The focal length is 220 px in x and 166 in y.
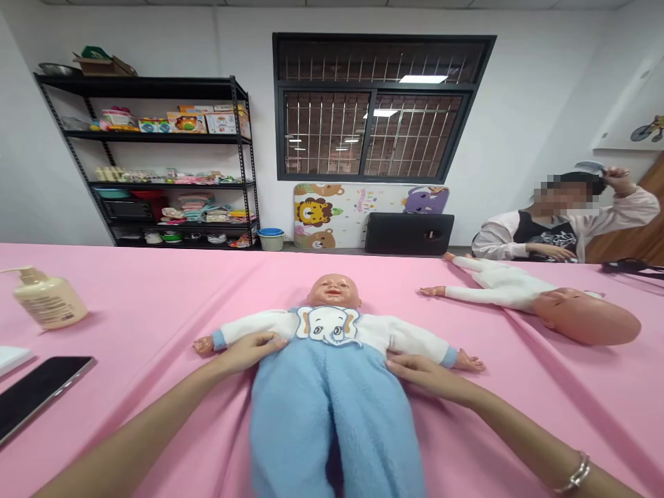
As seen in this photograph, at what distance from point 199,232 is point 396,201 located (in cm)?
217.3

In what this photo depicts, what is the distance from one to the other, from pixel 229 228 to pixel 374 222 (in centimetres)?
155.0

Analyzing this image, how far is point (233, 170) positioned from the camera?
2101 mm

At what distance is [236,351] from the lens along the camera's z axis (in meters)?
0.32

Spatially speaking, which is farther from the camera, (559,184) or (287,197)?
(287,197)

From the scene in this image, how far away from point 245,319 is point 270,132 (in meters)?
2.20

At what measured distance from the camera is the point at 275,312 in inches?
17.16

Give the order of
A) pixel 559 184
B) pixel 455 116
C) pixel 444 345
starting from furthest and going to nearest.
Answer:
1. pixel 455 116
2. pixel 559 184
3. pixel 444 345

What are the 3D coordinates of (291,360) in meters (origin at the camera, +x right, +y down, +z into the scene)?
(-0.060, 0.215, 0.320)

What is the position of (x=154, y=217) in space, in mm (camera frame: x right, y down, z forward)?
(-1843, -429, 2124)

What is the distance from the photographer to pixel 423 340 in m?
0.41

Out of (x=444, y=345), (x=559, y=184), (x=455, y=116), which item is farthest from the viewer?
(x=455, y=116)

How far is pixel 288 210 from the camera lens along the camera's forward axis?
224.4cm

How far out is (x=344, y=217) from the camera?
2.38m

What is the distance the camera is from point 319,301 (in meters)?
0.44

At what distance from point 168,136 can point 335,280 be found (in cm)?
243.6

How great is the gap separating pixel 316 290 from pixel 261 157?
6.920 feet

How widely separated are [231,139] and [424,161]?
6.497 ft

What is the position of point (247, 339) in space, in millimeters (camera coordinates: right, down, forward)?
(-137, 195, 351)

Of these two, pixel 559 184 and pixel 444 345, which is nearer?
pixel 444 345

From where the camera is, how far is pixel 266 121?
185.9 cm

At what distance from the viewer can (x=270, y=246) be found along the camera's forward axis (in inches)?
90.98
